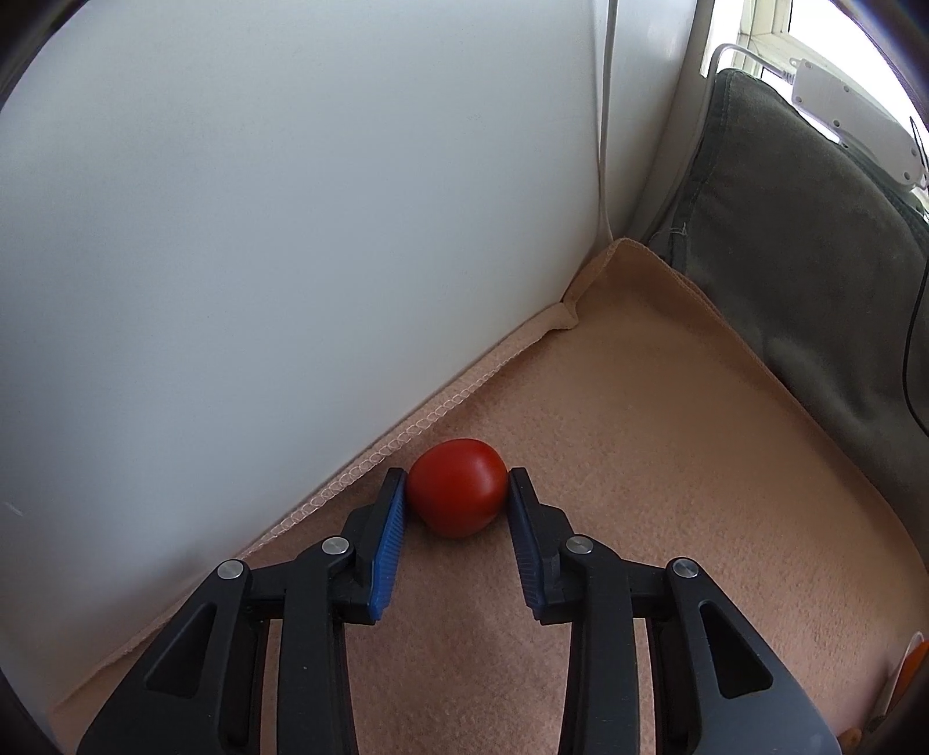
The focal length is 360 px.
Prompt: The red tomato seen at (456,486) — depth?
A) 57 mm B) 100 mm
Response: B) 100 mm

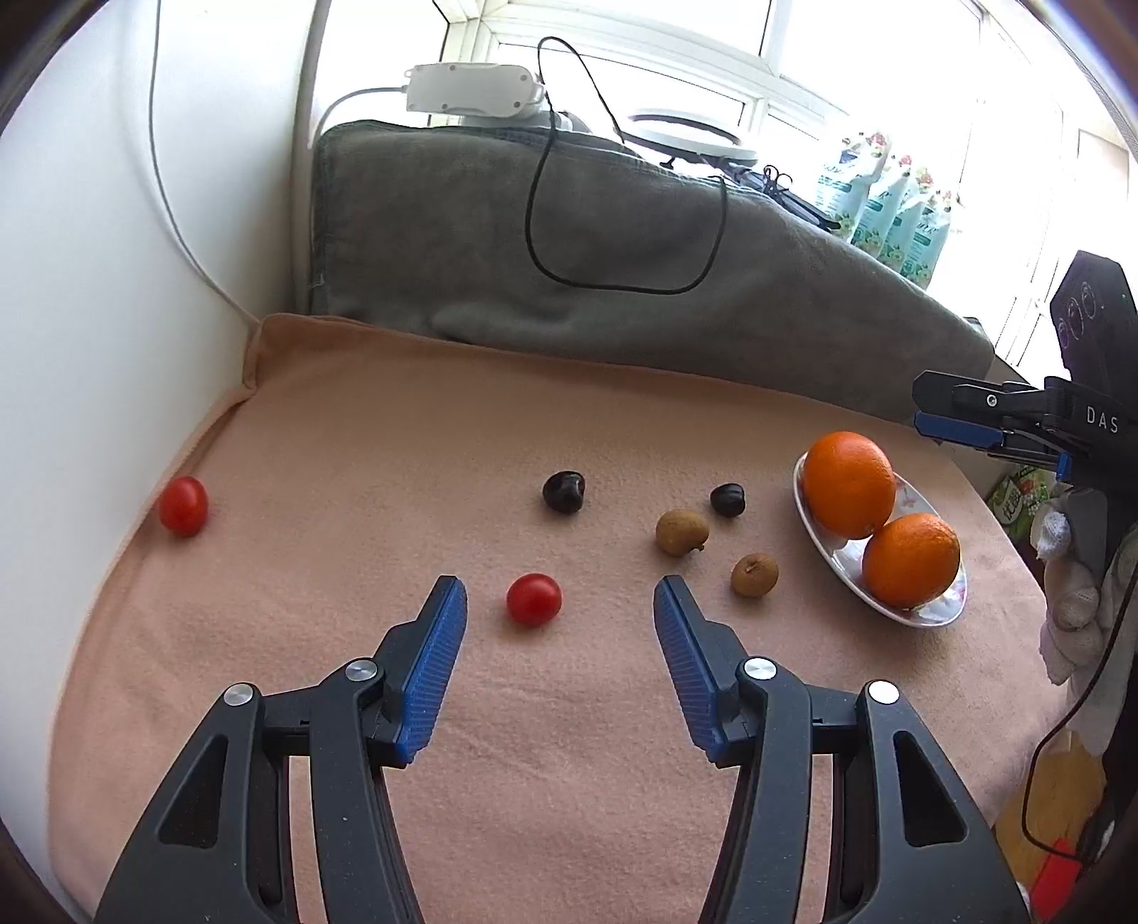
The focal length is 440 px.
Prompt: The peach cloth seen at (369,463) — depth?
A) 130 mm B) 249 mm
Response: B) 249 mm

